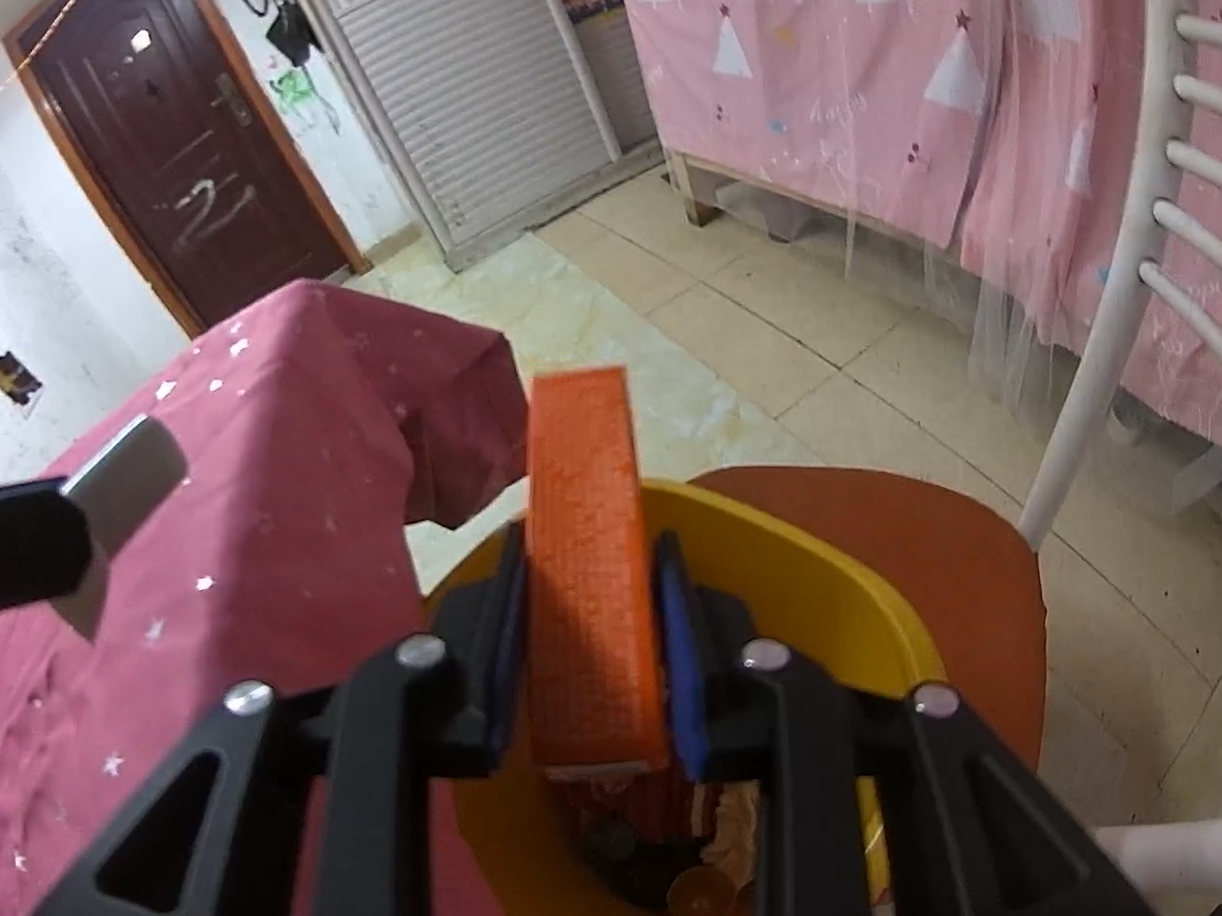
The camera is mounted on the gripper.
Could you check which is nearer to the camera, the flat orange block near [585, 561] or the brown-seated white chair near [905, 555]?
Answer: flat orange block
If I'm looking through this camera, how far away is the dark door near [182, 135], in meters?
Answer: 1.726
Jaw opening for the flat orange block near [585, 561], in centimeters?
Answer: 2.3
